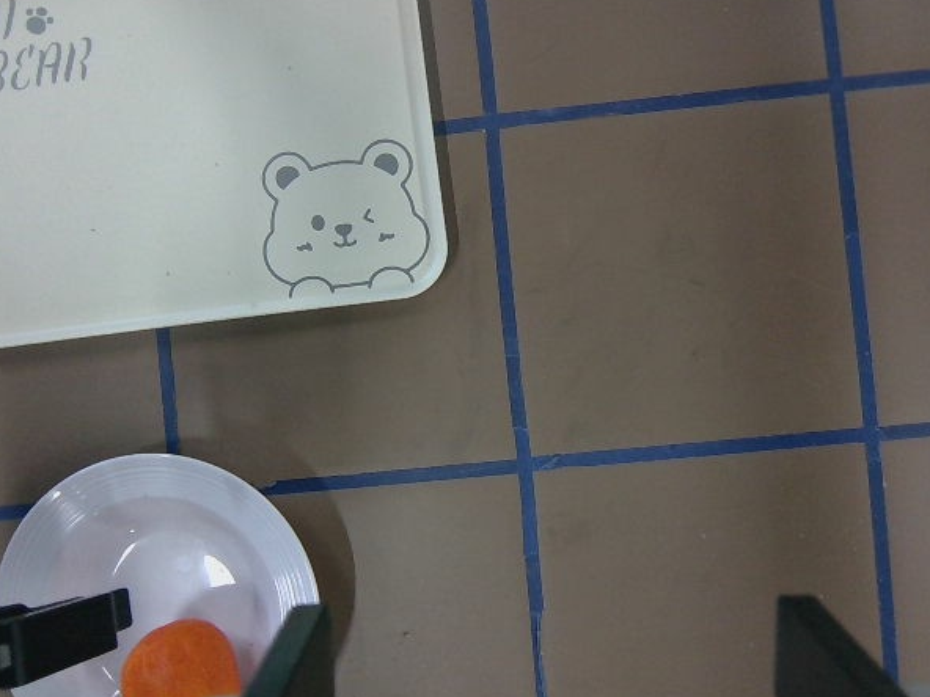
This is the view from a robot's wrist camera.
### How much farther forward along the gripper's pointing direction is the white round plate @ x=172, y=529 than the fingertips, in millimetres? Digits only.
332

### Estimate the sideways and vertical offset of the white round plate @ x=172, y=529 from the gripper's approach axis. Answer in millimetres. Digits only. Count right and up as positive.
[-235, -101]

